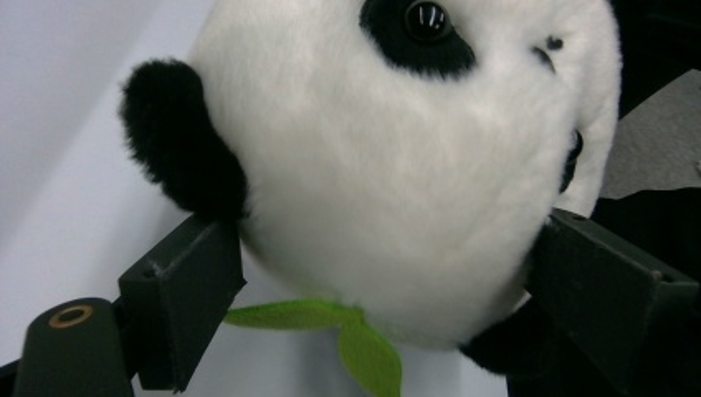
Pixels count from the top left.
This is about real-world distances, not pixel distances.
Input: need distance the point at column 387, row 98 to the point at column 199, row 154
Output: 4.2 cm
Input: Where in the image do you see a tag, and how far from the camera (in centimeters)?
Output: The camera can't see the tag from here.
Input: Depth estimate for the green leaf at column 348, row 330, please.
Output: 9.6 cm
